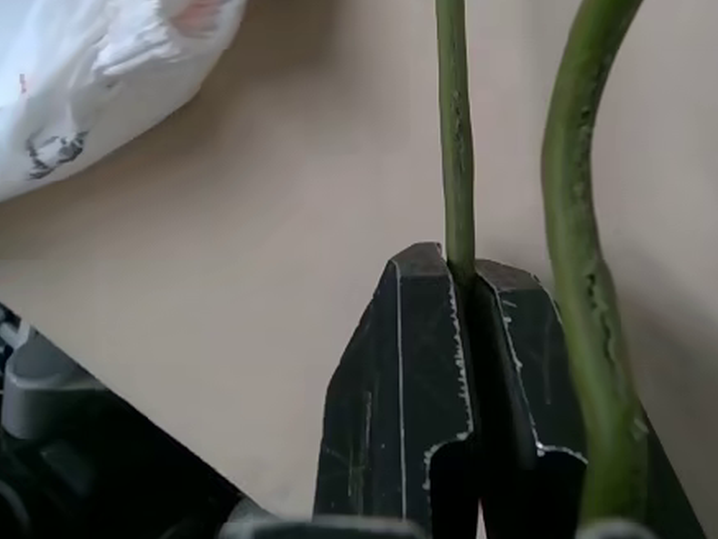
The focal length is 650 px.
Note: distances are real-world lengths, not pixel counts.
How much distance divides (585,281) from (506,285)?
0.060ft

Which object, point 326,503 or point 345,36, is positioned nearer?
point 326,503

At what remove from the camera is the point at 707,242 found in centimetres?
10.1

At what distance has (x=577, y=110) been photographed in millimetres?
55

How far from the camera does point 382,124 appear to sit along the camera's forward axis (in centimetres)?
13.3

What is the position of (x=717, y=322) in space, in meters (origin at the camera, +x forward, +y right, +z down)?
(0.100, 0.057, 0.009)

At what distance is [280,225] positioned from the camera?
0.145m

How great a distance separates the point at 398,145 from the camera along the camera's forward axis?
0.128m

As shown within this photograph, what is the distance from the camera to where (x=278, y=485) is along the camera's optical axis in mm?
134

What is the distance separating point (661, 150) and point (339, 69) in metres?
0.069

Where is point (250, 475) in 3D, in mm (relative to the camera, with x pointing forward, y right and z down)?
(139, -22, 43)

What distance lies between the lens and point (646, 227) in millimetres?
107

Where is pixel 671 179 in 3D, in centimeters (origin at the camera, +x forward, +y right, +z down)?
(10.5, 5.3, -1.5)

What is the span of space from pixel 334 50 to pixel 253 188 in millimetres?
36

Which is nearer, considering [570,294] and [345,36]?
[570,294]

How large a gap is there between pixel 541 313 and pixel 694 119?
2.32 inches

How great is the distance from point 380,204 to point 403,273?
0.056m

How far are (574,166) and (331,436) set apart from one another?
0.034 meters

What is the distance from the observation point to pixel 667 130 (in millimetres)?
106

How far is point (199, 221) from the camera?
159 millimetres

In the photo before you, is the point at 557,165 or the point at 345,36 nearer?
the point at 557,165
